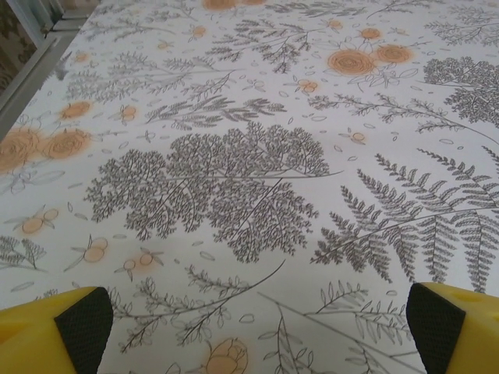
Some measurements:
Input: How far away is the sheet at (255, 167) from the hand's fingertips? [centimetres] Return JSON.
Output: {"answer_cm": 11.7}
